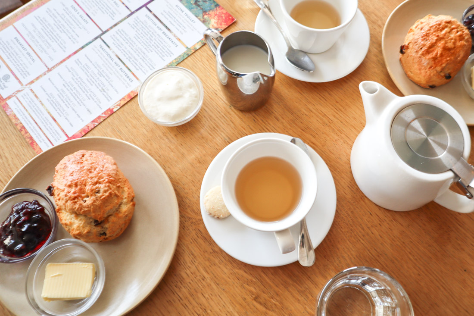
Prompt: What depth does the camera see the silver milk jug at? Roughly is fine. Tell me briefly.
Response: Looks like 407 millimeters.

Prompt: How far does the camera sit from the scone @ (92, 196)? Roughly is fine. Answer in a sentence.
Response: The scone @ (92, 196) sits about 391 millimeters away.

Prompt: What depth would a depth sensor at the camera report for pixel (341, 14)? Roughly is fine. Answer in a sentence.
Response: The camera is 466 millimeters from pixel (341, 14).

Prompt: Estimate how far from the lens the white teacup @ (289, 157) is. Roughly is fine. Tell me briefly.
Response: Around 399 millimeters.

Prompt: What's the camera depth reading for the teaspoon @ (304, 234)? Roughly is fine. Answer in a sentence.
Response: Its depth is about 395 millimeters.

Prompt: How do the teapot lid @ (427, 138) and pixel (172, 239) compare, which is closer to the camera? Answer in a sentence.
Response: The teapot lid @ (427, 138) is in front.

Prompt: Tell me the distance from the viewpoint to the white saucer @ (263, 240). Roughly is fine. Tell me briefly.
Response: Close to 407 millimeters.

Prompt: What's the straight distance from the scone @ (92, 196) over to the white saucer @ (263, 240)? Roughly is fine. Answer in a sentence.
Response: I'd say 184 millimeters.

